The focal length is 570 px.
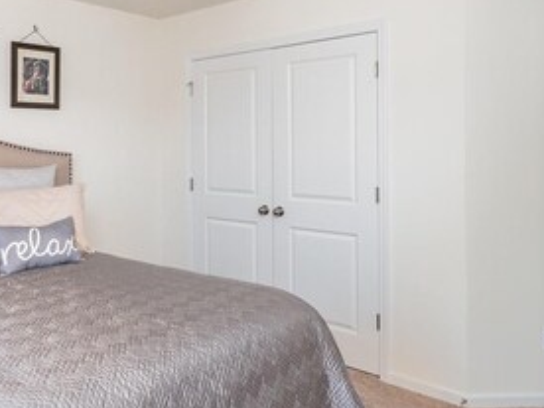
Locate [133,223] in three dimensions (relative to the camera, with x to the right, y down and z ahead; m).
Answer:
(-1.07, 0.14, 4.26)

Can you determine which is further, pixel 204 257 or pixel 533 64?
pixel 204 257

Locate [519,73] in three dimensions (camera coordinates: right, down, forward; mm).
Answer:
(1265, -688, 3077)

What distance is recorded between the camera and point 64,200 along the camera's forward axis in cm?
306

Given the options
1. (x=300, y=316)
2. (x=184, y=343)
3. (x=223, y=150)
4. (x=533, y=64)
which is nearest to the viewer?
(x=184, y=343)

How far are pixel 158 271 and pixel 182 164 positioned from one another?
167cm

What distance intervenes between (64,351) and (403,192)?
2186 mm

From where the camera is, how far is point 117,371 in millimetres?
1596

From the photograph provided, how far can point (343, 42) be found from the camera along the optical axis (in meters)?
3.45

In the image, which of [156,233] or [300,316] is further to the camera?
[156,233]

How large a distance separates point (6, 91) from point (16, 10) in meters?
0.53

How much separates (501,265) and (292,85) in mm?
1588

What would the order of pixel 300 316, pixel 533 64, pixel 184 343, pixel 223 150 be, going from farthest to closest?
pixel 223 150, pixel 533 64, pixel 300 316, pixel 184 343

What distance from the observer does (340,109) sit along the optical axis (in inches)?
139

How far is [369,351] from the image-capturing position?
11.8 feet

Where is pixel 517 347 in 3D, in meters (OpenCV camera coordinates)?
(1.25, 0.73, 3.22)

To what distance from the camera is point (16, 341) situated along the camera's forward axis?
5.74 ft

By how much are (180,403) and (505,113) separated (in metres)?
2.30

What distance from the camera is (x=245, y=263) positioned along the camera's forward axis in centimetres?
408

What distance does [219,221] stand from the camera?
4178 millimetres

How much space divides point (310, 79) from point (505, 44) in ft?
3.66

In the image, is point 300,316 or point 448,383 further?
point 448,383

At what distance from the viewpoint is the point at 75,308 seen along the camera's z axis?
2.12 metres
